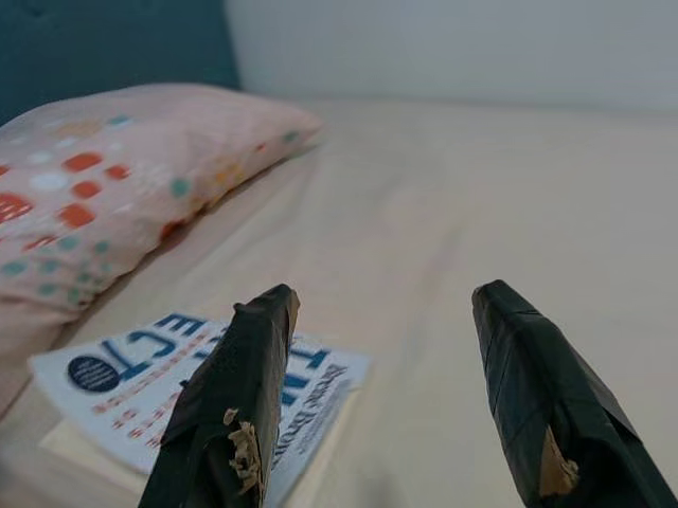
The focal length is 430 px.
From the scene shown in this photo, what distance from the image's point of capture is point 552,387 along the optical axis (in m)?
0.067

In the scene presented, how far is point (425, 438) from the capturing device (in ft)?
0.891

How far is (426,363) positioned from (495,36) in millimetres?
719

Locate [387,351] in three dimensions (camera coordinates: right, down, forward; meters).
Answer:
(0.036, 0.083, 0.339)

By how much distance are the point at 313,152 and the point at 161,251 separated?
32.4cm

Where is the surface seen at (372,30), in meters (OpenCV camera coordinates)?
(0.063, -0.441, 0.875)

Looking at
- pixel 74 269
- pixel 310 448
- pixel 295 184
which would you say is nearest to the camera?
pixel 310 448

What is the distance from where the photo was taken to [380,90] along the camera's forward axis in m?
0.926

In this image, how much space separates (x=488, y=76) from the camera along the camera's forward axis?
83.9 centimetres

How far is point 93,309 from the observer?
1.430 ft

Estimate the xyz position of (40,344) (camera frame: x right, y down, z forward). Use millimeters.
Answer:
(-265, 86, 378)

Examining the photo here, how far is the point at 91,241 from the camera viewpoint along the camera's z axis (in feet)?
1.368

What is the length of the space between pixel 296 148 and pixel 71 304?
1.399ft

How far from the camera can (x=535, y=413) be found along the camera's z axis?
70 mm

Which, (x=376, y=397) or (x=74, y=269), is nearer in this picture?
(x=376, y=397)

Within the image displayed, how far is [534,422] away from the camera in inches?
2.77

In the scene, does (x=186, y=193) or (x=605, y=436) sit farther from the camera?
(x=186, y=193)

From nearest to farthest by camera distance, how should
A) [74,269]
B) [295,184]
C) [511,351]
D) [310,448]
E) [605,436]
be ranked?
[605,436] → [511,351] → [310,448] → [74,269] → [295,184]

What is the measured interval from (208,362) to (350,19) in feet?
3.094

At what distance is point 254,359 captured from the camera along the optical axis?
73 millimetres

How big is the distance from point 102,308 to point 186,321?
111 mm

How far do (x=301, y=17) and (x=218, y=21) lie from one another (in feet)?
0.649

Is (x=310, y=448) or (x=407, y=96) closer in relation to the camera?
(x=310, y=448)
